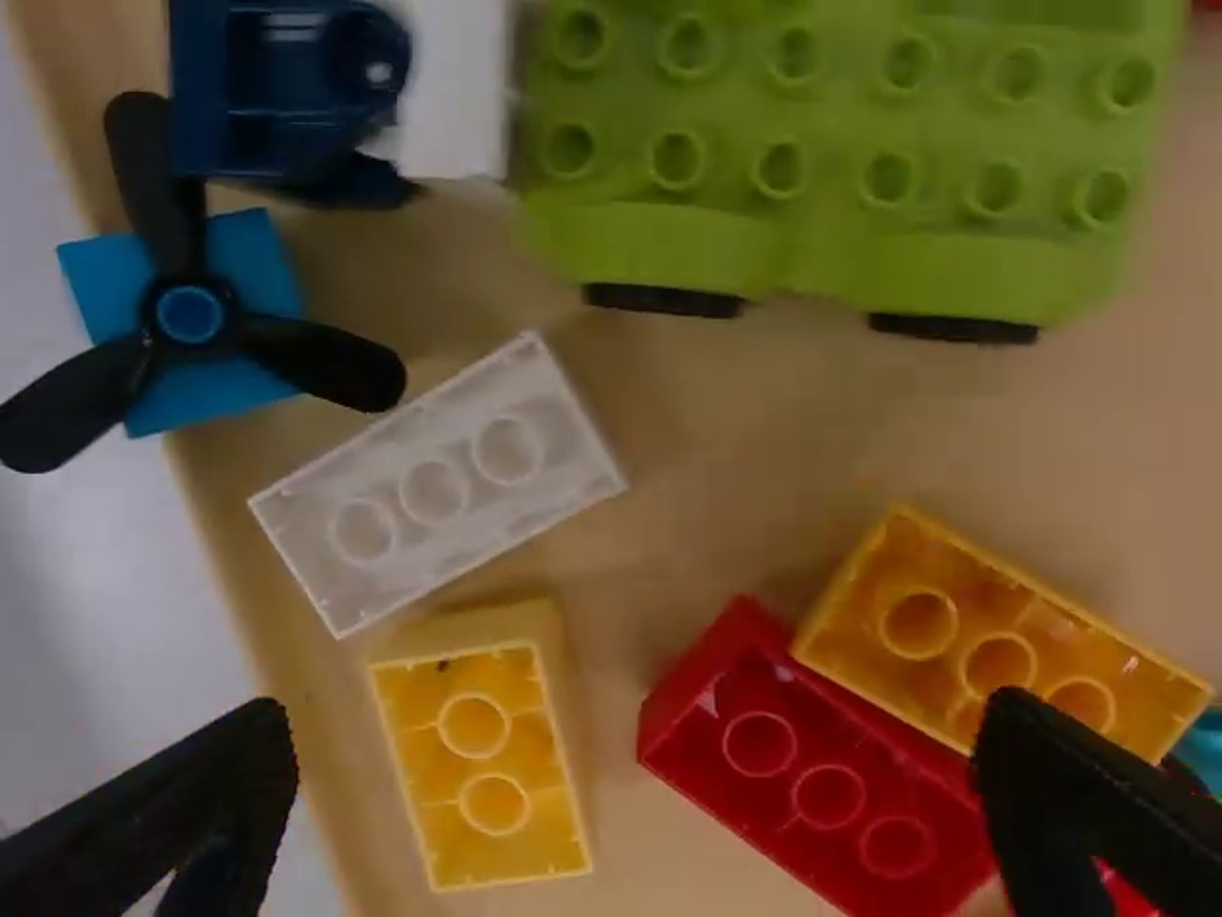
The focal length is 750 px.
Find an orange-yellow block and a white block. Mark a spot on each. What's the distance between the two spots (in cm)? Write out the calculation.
Orange-yellow block: pixel (1005, 639), depth ≈ 13.3 cm
White block: pixel (440, 486), depth ≈ 14.6 cm
Gap across the image ≈ 10.8 cm
Depth gap = 14.6 - 13.3 = 1.3 cm
Distance = sqrt(gap across the image^2 + depth gap^2) = sqrt(10.8^2 + 1.3^2) = 10.9 cm
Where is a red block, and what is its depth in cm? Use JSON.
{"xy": [823, 776], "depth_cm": 13.8}
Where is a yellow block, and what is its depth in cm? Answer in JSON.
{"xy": [474, 744], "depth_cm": 14.3}
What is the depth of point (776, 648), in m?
0.138
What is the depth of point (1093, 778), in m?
0.070
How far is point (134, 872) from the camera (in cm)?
6.4
